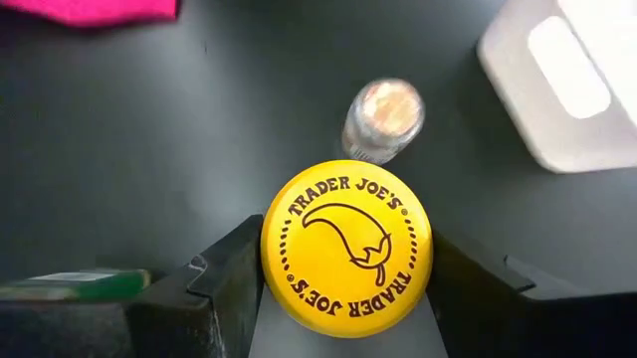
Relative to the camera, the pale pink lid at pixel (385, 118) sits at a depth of 17.5 cm.
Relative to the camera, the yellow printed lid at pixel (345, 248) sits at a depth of 8.7 cm.
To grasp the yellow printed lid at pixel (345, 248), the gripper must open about 4.6 cm.
